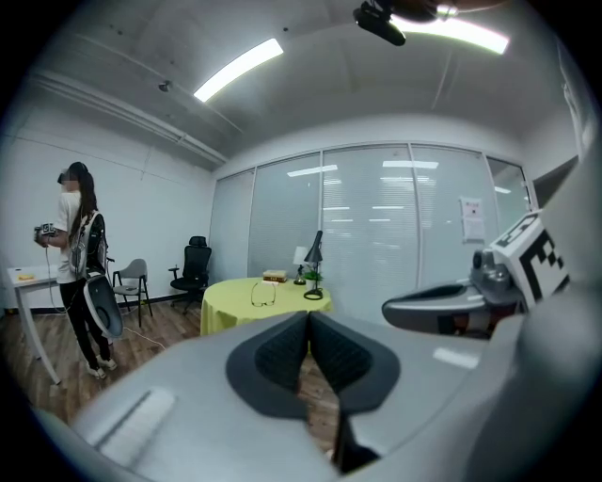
So how far away from us is the black office chair located at 194,266 in this picture?

7.0 ft

Give me the range from the camera to point 210,246.

8.1 ft

Quick one: depth of point 351,263?

4.9 ft

How far does the camera sit from point 333,196?

5.3 ft

What is the distance between the camera and point 318,229?

5.4 ft

closest to cam between point 194,213 and point 377,297?

point 377,297

depth from camera for point 375,241

4.6 ft

